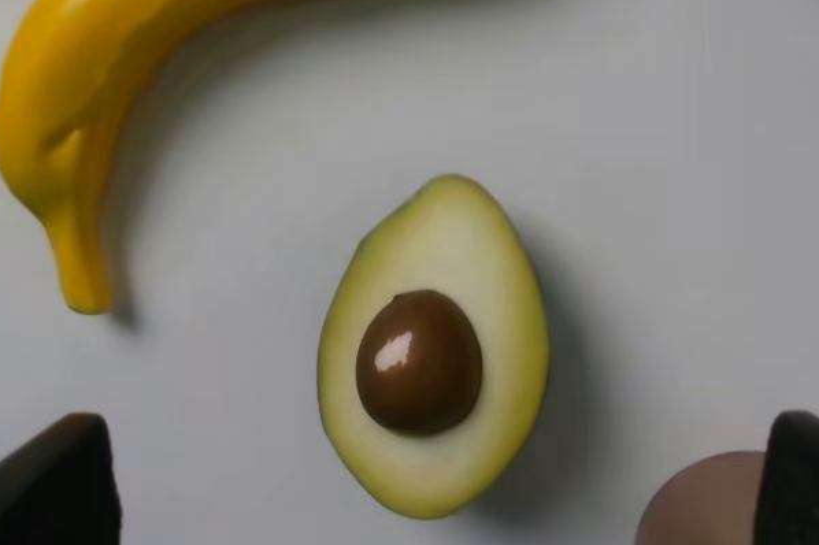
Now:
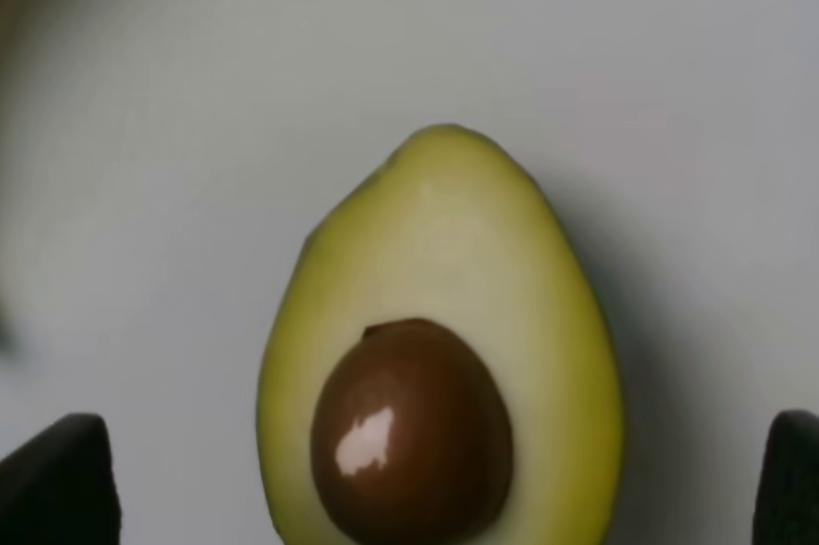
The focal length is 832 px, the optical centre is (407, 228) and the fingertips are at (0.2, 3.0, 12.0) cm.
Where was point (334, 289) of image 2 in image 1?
[375, 269]
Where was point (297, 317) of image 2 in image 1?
[350, 287]
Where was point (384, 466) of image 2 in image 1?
[405, 364]
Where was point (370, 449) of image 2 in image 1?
[397, 355]
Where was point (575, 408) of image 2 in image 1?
[524, 343]
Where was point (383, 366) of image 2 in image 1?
[406, 311]
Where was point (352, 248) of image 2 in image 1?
[388, 244]
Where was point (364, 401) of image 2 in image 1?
[395, 329]
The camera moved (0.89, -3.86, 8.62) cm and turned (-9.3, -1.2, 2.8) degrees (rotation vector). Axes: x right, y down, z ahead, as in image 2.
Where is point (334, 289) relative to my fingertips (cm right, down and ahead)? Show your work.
Same point in image 1: (375, 269)
Lens distortion: small
Without the rotation = (375, 269) rotated by (9.3, 1.2, -2.8) degrees = (391, 135)
Shift in y = 135 − 289 = -154 px
Pixels from centre = 135 − 228 = -93 px
Depth = (focal length × move down − pixels from centre × move ahead) ÷ shift = (832 × (-3.86) − (-93) × 8.62) ÷ (-154) = (-3211.52 − (-801.66)) ÷ (-154) = -2409.86 ÷ (-154) = 15.6 cm
Right of the camera = (x − centre x) × depth ÷ focal length = (334 − 407) × 15.6 ÷ 832 = -1.4 cm
Down from the camera = (y − centre y) × depth ÷ focal length = (289 − 228) × 15.6 ÷ 832 = 1.1 cm
From the fingertips = (right, down, depth) − fingertips = (-1.4, 1.1, 15.6) − (0.2, 3.0, 12.0) = (-1.6, -1.9, 3.6) cm
If I closed now, would that point be between the fingertips? no
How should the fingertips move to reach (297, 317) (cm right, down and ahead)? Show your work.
Same point in image 1: (350, 287)
Lens distortion: small
Without the rotation = (350, 287) rotated by (9.3, 1.2, -2.8) degrees = (367, 154)
Shift in y = 154 − 317 = -163 px
Pixels from centre = 154 − 228 = -74 px
Depth = (focal length × move down − pixels from centre × move ahead) ÷ shift = (832 × (-3.86) − (-74) × 8.62) ÷ (-163) = (-3211.52 − (-637.88)) ÷ (-163) = -2573.64 ÷ (-163) = 15.8 cm
Right of the camera = (x − centre x) × depth ÷ focal length = (297 − 407) × 15.8 ÷ 832 = -2.1 cm
Down from the camera = (y − centre y) × depth ÷ focal length = (317 − 228) × 15.8 ÷ 832 = 1.7 cm
From the fingertips = (right, down, depth) − fingertips = (-2.1, 1.7, 15.8) − (0.2, 3.0, 12.0) = (-2.3, -1.3, 3.8) cm
If I closed now, would that point be between the fingertips? no
